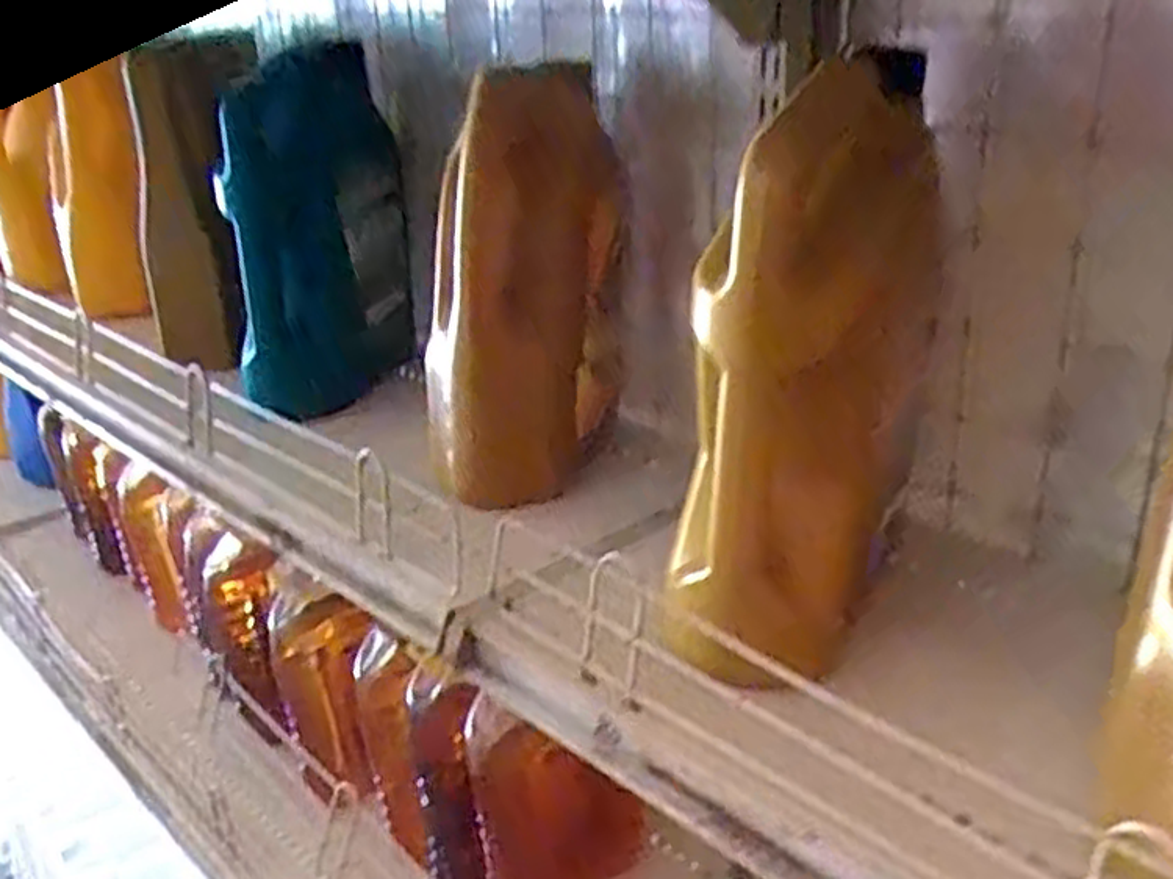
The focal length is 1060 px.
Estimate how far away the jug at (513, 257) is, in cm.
77.6
